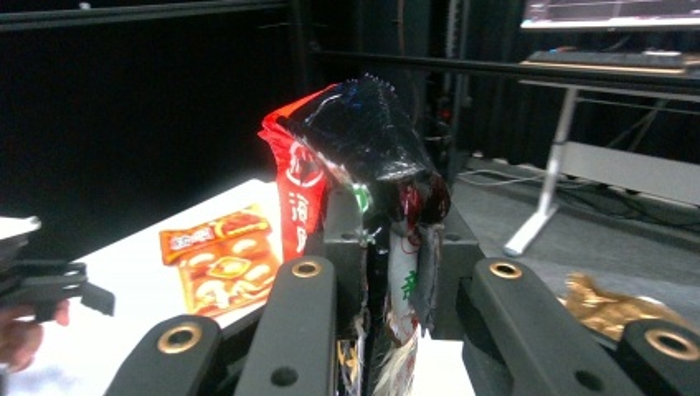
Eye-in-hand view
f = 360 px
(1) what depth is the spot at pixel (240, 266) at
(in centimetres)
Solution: Maybe 53.3 centimetres.
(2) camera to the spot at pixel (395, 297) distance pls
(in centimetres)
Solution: It's 8.7 centimetres away.
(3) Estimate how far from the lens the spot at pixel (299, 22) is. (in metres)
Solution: About 1.457 metres.
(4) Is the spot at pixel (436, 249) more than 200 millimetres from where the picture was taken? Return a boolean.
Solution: false
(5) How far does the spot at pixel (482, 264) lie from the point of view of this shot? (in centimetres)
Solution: Roughly 7.4 centimetres from the viewpoint.
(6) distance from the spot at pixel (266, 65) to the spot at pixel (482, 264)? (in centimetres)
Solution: Straight line: 160.5 centimetres.
